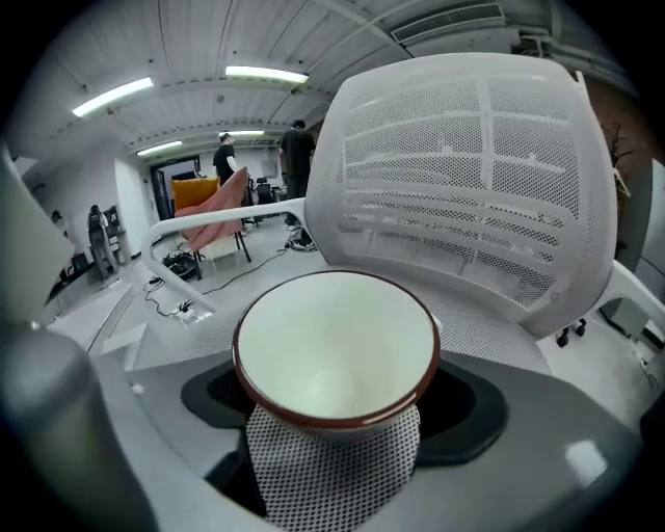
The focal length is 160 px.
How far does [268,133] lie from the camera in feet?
12.206

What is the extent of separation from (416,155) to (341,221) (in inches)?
6.34

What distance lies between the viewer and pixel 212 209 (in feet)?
3.442

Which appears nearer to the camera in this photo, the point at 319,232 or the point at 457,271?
the point at 457,271

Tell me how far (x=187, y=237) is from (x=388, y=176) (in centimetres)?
151.7

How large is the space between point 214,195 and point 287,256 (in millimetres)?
834

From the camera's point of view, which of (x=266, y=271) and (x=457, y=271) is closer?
(x=457, y=271)

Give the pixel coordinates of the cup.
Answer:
(335,347)

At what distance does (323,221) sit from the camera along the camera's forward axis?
0.955ft

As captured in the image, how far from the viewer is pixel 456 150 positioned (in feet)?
0.455

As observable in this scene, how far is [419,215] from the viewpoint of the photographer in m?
0.200

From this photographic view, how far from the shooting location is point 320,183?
262 mm

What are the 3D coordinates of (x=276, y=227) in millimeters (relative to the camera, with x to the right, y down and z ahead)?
(-1066, -828, 2872)

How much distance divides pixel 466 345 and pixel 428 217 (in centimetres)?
16.7

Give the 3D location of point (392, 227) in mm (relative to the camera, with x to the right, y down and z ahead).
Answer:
(94, -68, 234)

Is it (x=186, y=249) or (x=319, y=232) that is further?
(x=186, y=249)

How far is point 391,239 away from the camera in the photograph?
0.246m

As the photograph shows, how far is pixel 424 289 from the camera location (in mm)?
223
